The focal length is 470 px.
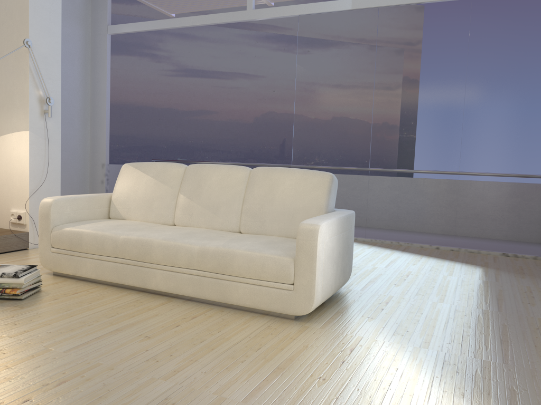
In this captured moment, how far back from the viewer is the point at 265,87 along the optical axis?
442 inches

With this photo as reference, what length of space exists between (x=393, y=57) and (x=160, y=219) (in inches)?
133

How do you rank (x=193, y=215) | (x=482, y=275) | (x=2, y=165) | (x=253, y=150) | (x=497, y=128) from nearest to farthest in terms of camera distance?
(x=193, y=215), (x=482, y=275), (x=2, y=165), (x=497, y=128), (x=253, y=150)

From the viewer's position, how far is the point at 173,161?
26.6 ft

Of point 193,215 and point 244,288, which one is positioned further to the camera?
point 193,215

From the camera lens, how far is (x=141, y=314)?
8.66 feet

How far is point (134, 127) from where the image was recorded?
10527 millimetres

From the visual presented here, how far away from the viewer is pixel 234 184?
346cm

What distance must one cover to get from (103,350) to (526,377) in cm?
187

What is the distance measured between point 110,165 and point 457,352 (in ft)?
20.5

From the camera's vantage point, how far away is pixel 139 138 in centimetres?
1058

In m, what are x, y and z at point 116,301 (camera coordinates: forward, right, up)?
(2.85, -0.94, -0.61)

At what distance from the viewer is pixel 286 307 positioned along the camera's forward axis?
8.66 feet

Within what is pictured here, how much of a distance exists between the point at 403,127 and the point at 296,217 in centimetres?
276

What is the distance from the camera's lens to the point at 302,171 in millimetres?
3292

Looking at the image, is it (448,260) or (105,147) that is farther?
(105,147)

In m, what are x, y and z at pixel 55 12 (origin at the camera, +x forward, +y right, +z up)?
(4.39, -2.02, 1.78)

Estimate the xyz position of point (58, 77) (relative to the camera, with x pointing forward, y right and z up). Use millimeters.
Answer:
(4482, -2024, 1200)

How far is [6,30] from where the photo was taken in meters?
4.28

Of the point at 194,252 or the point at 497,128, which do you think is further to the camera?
the point at 497,128

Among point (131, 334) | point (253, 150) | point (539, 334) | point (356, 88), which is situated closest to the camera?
point (131, 334)

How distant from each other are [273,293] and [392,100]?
11.6 feet

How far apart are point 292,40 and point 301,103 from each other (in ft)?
19.9
